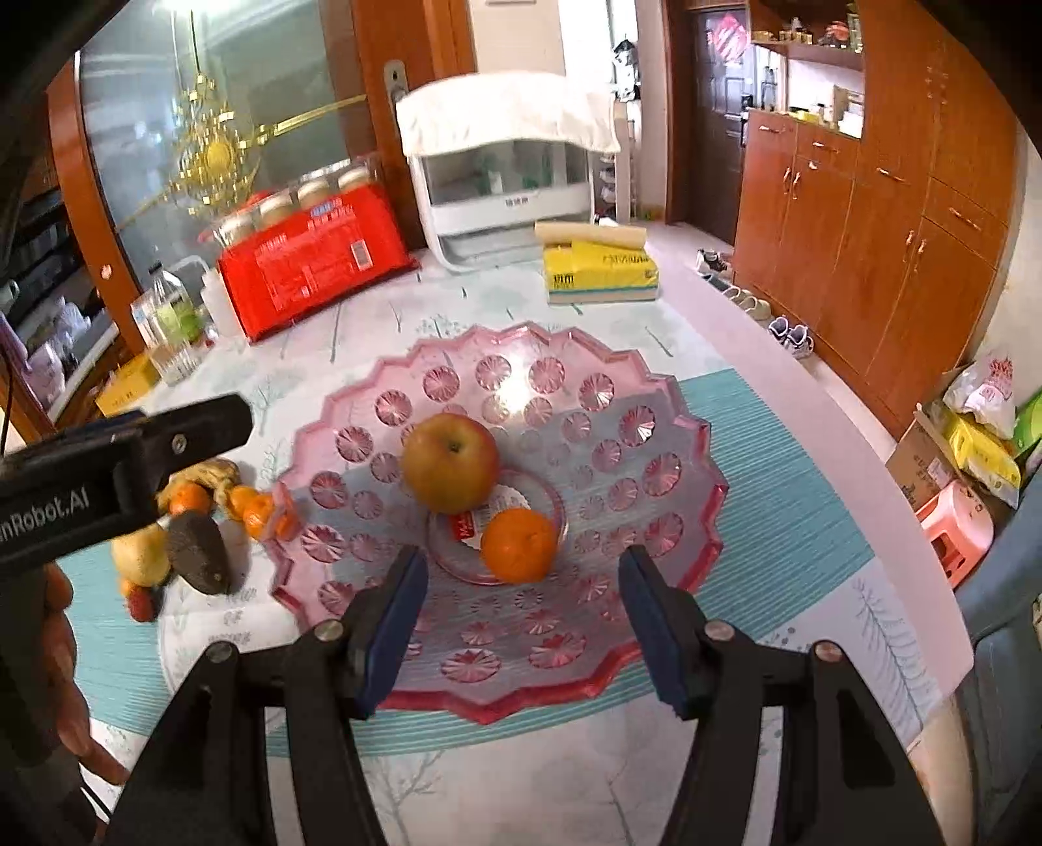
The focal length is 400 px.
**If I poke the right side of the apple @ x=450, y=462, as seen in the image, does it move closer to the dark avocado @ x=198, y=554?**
yes

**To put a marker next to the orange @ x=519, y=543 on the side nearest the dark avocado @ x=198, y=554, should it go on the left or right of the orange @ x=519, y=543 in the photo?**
left

